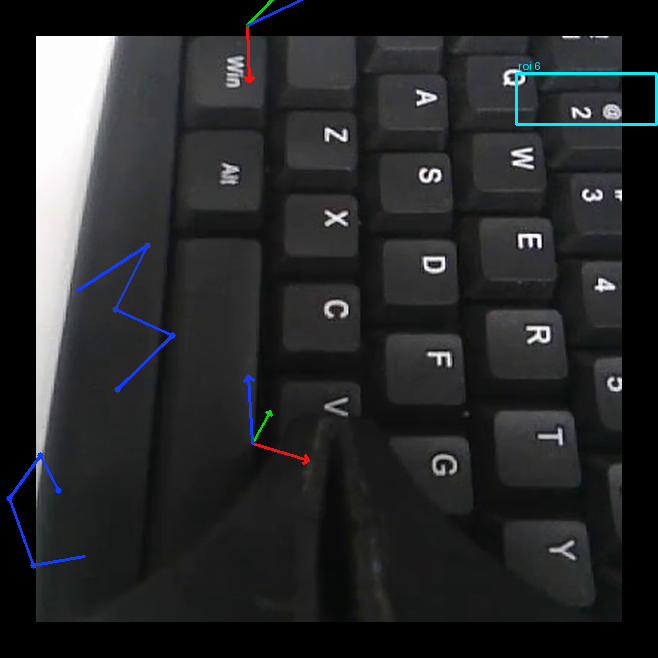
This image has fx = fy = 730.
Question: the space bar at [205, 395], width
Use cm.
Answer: 1.7 cm

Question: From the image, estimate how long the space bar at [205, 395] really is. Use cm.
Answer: 5.2 cm

